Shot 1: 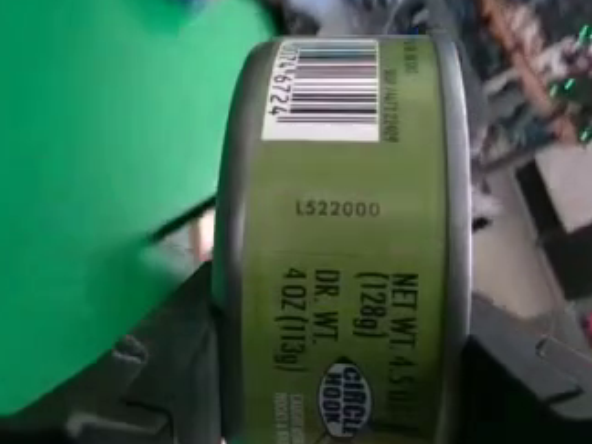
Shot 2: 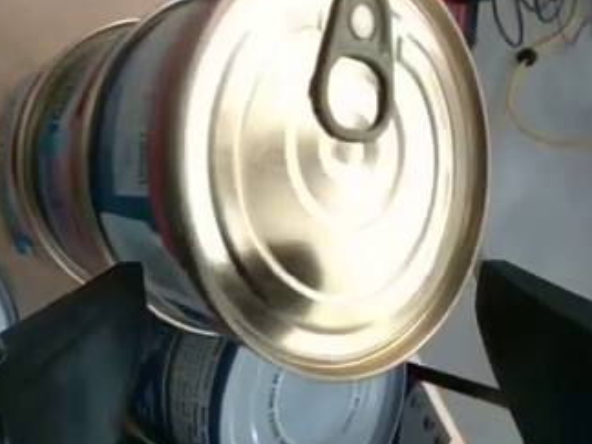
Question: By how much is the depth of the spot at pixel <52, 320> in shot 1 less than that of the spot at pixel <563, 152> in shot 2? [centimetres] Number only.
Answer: 203.9

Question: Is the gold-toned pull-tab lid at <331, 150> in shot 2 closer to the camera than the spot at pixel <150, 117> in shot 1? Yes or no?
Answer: Yes.

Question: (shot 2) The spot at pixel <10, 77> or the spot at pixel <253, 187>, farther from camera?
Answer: spot at pixel <10, 77>

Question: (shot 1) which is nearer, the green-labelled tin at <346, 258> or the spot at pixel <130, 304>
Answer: green-labelled tin at <346, 258>

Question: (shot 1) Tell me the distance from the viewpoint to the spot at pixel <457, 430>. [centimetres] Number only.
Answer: 8.2

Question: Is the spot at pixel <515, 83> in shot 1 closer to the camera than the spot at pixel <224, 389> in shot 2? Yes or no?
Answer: No.

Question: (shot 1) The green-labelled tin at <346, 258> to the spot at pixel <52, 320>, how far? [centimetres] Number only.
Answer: 29.6

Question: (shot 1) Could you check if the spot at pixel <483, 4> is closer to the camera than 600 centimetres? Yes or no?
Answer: Yes.

